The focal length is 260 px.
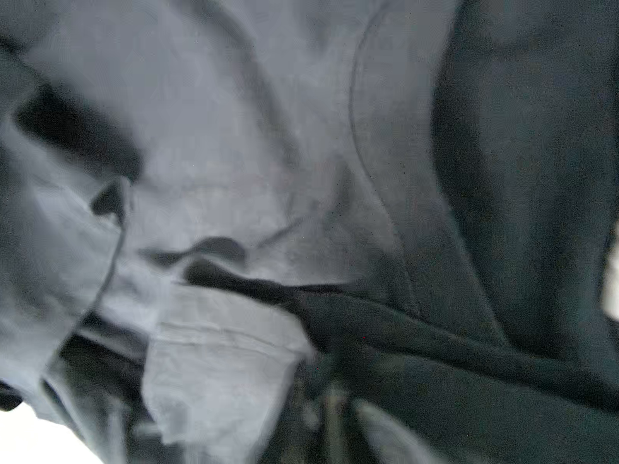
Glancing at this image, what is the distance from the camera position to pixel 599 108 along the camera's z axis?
0.063m

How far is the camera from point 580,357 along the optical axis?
0.240ft

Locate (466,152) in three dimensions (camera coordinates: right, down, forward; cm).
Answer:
(4.7, -2.2, 7.6)

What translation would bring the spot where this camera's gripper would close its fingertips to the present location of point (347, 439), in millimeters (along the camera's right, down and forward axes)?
(7, -4, -35)

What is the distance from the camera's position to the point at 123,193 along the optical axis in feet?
0.397

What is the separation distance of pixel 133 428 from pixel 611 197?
20.0cm

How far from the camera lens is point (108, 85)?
0.389ft

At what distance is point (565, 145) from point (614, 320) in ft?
0.153

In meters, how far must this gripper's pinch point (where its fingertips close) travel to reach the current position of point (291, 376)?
0.013

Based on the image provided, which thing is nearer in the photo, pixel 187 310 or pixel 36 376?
pixel 187 310

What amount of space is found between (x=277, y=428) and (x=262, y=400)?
0.050m

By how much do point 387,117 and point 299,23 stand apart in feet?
0.137

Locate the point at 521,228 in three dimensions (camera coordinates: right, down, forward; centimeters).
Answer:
(6.3, -0.1, 7.5)

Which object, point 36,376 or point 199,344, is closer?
point 199,344

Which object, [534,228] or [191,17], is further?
[191,17]

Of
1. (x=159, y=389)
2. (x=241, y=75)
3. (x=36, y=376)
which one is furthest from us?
(x=36, y=376)

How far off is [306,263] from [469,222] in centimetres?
5.7

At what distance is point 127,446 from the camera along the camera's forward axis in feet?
0.419

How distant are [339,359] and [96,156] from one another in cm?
13.8

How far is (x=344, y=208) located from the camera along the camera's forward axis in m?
0.095

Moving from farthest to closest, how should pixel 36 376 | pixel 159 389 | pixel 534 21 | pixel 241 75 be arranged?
pixel 36 376 > pixel 159 389 > pixel 241 75 > pixel 534 21

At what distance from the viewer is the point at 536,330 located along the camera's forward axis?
0.078m

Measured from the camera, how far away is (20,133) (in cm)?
10.6

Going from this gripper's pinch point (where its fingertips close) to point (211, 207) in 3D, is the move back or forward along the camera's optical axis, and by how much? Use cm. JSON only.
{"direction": "forward", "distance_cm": 1.8}

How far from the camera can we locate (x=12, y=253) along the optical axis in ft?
0.452

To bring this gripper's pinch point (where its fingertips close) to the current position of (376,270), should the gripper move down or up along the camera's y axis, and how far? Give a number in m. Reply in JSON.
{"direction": "up", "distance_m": 0.035}

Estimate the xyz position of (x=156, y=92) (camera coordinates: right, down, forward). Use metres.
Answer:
(-0.064, -0.055, 0.111)
